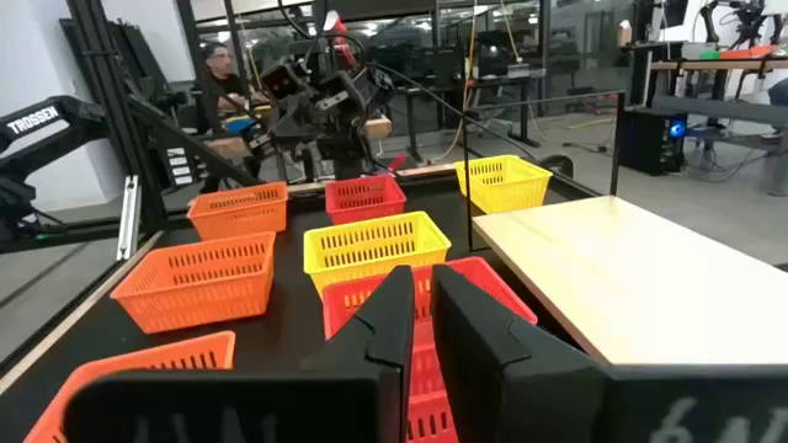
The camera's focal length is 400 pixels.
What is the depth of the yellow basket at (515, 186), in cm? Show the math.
Real size ≈ 11.5 cm
Edge pixels: (472, 187), (548, 178)
Apparent size = √((548 - 472)² + (187 - 178)²) = 77 px
Distance = focal length × real size / apparent size = 400 × 11.5 / 77 = 59.7 cm
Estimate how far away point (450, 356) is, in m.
0.084
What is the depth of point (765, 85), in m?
2.723
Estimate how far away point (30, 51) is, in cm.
268.5
